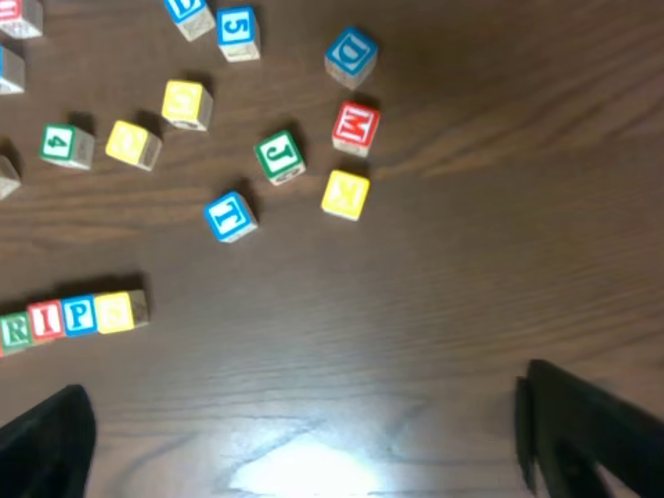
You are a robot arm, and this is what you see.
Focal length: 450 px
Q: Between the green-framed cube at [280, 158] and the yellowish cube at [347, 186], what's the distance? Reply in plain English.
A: 6 cm or so.
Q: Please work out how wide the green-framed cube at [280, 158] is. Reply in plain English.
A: About 3 cm across.
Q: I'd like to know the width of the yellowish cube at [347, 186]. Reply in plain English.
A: Just about 3 cm.
